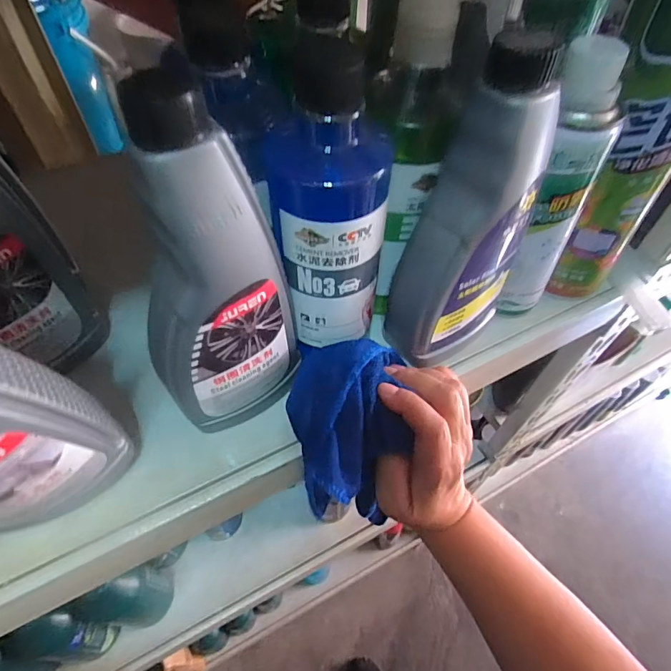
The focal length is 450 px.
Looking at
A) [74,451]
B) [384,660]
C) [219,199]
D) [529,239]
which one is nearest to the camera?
[219,199]

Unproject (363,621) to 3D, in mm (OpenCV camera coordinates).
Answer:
(75, 761, 1204)

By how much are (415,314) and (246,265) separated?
4.97 inches

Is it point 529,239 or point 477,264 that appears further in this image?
point 529,239

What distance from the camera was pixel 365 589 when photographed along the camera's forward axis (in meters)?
1.246

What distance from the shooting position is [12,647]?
47.1cm

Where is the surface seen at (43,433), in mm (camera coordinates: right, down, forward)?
(-129, 43, 200)

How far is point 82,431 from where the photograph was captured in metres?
0.228

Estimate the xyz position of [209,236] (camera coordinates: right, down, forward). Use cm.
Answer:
(-5.3, -4.2, 19.2)

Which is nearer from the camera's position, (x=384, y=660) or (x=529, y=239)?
(x=529, y=239)

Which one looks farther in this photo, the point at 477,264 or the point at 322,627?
the point at 322,627

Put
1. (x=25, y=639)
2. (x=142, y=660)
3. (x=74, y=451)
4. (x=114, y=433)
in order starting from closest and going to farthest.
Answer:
(x=74, y=451)
(x=114, y=433)
(x=25, y=639)
(x=142, y=660)

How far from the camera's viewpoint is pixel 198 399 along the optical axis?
26.8 cm

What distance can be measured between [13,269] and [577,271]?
1.252 feet

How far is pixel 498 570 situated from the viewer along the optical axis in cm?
31.3

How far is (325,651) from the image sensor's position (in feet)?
3.826

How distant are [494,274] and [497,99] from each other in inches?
4.30

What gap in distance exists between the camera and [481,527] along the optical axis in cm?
32.7

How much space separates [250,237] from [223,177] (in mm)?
33

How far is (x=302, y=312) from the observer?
289 millimetres

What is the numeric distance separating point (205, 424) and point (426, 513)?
15.4 cm

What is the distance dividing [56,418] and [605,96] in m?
0.319

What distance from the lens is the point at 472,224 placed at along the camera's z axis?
0.247 m
